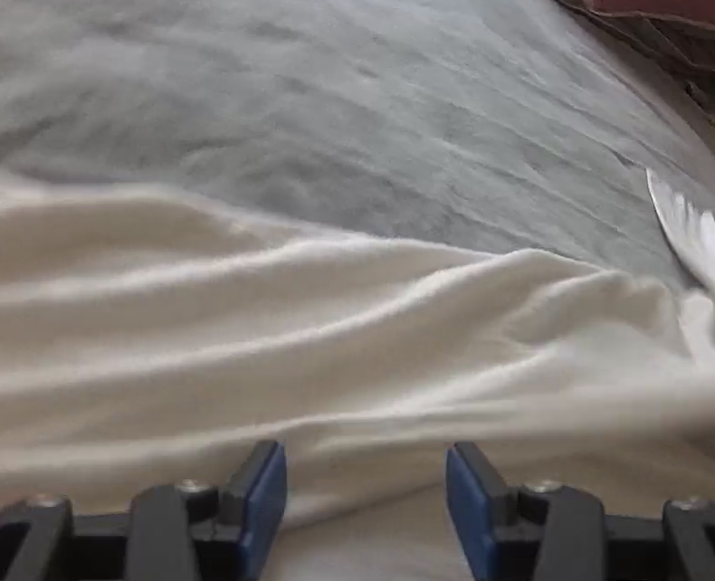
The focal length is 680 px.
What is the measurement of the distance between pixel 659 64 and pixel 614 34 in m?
0.108

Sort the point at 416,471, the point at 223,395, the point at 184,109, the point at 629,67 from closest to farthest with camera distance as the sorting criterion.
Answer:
the point at 223,395 < the point at 416,471 < the point at 184,109 < the point at 629,67

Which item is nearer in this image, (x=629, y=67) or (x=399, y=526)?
(x=399, y=526)

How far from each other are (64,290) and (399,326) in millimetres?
100

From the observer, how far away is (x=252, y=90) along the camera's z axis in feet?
0.981

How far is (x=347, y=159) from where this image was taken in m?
0.300

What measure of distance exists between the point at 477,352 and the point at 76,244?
0.425 feet

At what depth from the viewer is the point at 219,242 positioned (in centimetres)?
20.4

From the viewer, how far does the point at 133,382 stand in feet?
0.501

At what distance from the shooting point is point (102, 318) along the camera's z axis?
0.531 feet

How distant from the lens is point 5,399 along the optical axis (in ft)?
0.439

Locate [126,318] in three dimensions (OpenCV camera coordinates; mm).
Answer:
(-59, 7, 165)

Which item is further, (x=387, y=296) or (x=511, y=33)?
(x=511, y=33)

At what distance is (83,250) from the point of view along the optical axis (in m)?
0.177

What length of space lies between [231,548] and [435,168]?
0.277m

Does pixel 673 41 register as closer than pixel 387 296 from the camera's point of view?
No

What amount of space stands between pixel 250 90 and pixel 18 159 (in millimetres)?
127

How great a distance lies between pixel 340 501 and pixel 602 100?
22.67 inches

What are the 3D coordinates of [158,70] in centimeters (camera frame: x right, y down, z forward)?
(-8.5, -9.4, 27.1)

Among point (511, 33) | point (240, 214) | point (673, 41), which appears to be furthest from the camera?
point (673, 41)

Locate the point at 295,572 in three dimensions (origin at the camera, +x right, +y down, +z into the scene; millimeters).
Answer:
(-15, 69, 156)

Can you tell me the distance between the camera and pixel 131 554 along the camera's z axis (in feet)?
0.256

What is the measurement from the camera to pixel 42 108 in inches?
8.60
